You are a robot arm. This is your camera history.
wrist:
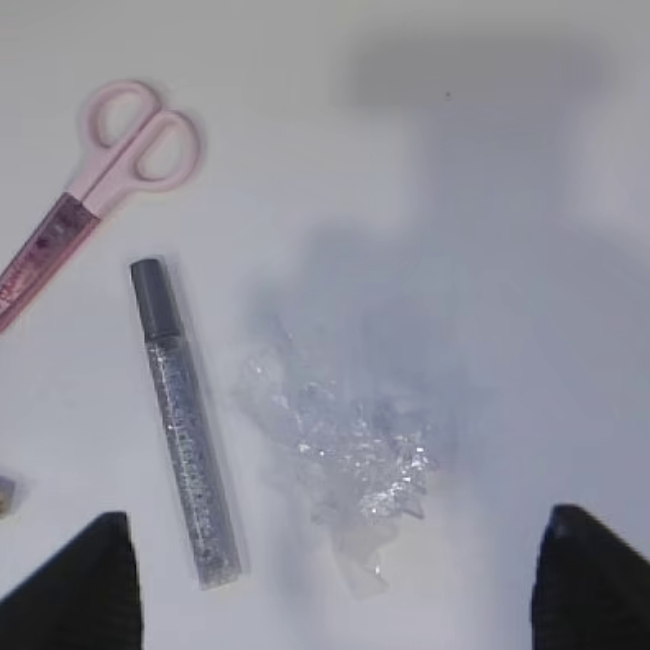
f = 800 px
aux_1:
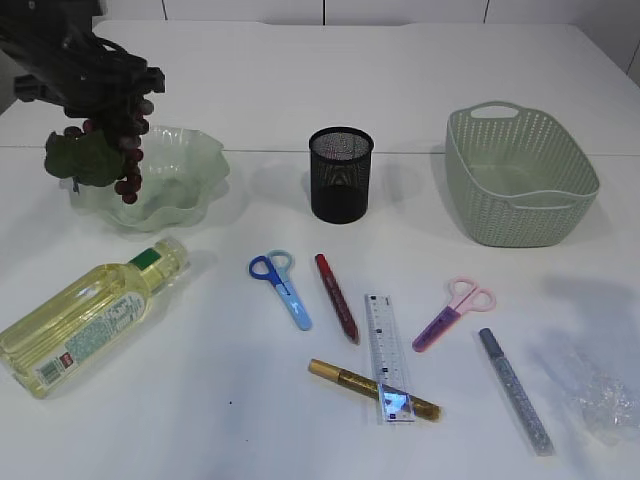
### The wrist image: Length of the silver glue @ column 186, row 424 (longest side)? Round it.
about 13cm

